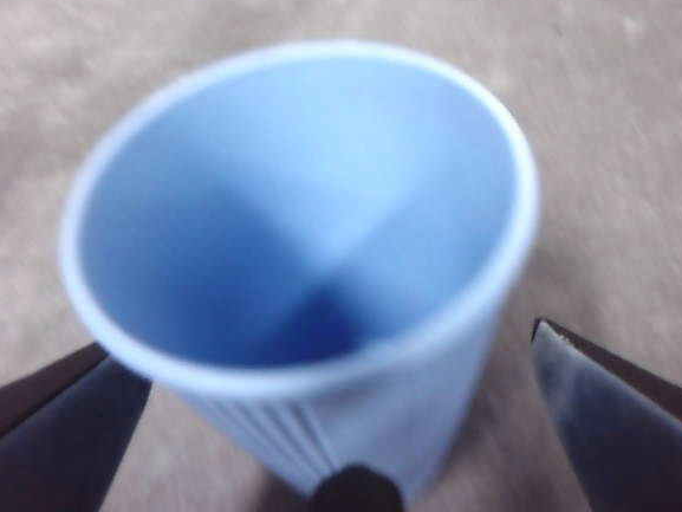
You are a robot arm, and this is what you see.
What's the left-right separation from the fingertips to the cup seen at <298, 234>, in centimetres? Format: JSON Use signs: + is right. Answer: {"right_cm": -1.3}
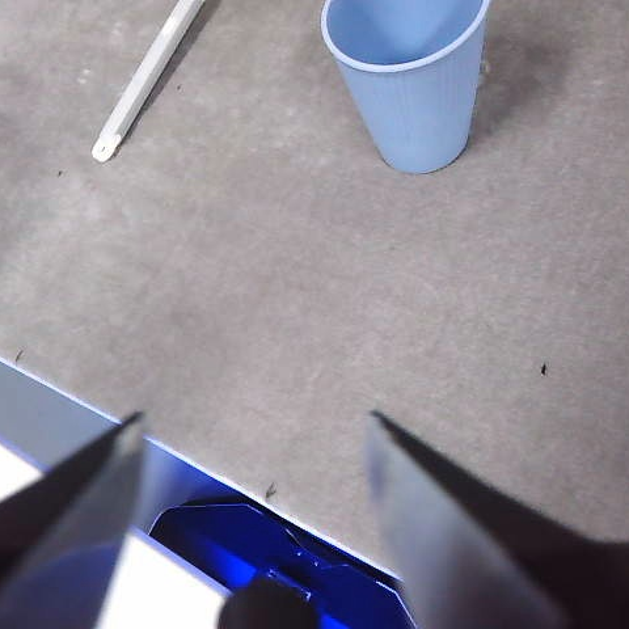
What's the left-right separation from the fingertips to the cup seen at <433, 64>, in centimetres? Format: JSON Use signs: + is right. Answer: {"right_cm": 8.1}
